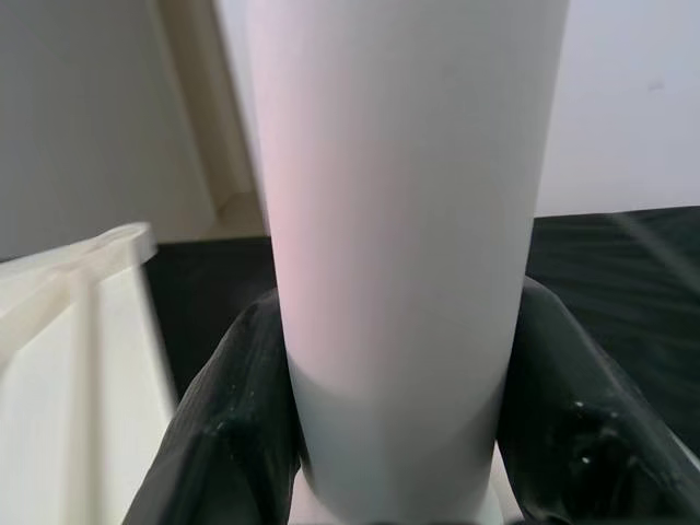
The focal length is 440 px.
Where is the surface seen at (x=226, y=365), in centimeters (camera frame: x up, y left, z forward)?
(-1.5, 1.7, 6.1)

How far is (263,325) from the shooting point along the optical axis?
0.068 m

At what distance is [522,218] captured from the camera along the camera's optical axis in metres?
0.056

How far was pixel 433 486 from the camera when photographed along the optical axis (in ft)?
0.216

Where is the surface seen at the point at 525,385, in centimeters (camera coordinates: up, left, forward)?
(-1.8, -2.4, 6.1)

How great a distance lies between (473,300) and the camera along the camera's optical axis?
0.056 meters

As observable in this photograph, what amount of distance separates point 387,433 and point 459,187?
0.035 meters

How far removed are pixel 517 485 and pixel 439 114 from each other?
52mm

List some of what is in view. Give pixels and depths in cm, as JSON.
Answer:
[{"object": "white plastic tube leg", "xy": [406, 220], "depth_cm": 5.3}]

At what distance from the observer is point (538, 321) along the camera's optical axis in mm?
64

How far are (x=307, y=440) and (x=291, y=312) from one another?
0.070 ft

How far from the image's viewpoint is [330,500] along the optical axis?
6.9cm

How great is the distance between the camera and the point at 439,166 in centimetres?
5.2

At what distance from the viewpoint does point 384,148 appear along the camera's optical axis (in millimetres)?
52
